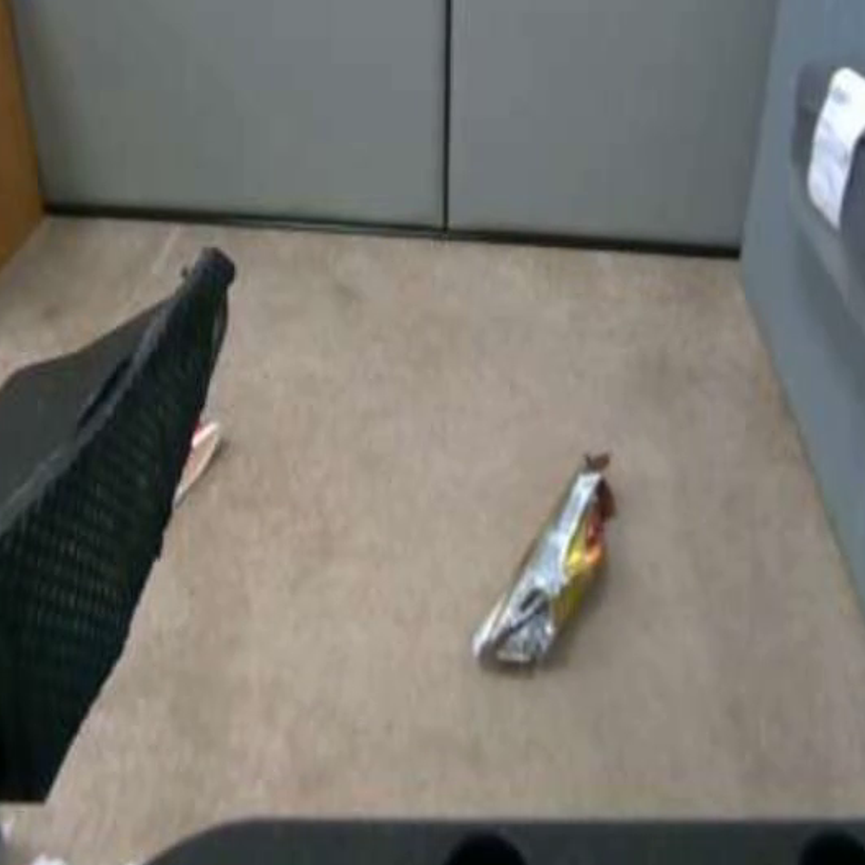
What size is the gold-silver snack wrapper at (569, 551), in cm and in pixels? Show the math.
Real size ~ 18.0 cm
Endpoints: (500, 663), (610, 486)
Size in pixels = sqrt((610 - 500)**2 + (663 - 486)**2) = 208 px
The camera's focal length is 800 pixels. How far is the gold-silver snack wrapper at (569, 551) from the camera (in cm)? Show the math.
Distance = focal length * real size / size in pixels = 800 * 18.0 / 208 = 69.2 cm
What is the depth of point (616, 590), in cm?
65.9
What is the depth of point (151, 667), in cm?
58.8
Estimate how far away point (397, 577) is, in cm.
66.1
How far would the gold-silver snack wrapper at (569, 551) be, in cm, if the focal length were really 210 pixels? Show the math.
Distance = focal length * real size / size in pixels = 210 * 18.0 / 208 = 18.2 cm
